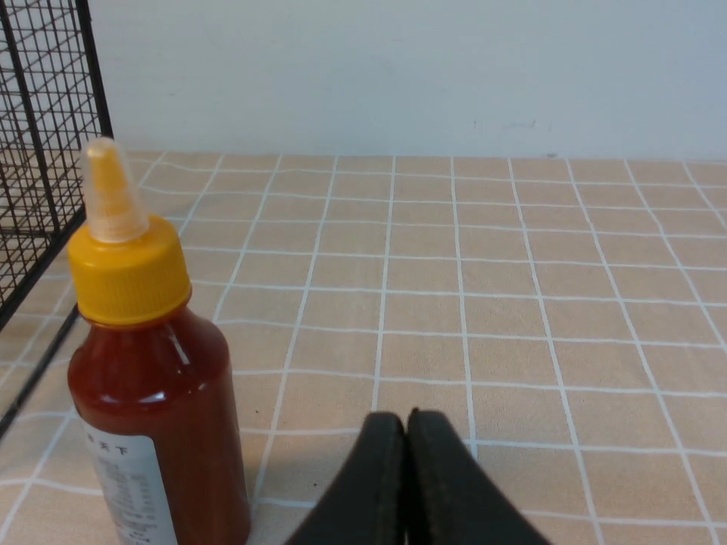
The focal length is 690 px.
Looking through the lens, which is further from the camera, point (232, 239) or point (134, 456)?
point (232, 239)

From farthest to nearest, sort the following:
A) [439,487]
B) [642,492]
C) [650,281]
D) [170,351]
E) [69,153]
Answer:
[69,153]
[650,281]
[642,492]
[170,351]
[439,487]

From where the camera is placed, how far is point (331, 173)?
0.571 m

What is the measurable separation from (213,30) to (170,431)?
421 millimetres

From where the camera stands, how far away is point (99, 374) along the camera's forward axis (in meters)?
0.201

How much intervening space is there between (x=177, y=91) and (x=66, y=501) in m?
0.378

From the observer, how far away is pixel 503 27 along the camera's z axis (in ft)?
1.755

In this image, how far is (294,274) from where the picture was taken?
0.449 metres

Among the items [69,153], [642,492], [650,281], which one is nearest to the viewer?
[642,492]

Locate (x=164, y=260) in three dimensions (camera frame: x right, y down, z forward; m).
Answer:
(-0.055, -0.003, 0.194)

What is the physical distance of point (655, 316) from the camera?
409 mm

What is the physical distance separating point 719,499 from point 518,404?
0.098m

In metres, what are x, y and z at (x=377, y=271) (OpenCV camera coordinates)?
(0.009, -0.001, 0.451)

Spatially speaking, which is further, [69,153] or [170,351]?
[69,153]

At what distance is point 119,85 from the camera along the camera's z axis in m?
0.586

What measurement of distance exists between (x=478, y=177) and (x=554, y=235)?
0.100 m

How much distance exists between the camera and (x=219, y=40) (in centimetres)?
55.5

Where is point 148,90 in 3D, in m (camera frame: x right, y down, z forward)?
(-0.180, -0.152, 0.586)

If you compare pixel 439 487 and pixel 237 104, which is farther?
pixel 237 104

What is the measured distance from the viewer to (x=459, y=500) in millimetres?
83

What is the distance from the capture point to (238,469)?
0.836ft

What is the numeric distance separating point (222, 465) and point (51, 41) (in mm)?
418

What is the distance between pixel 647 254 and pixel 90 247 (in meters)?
0.384
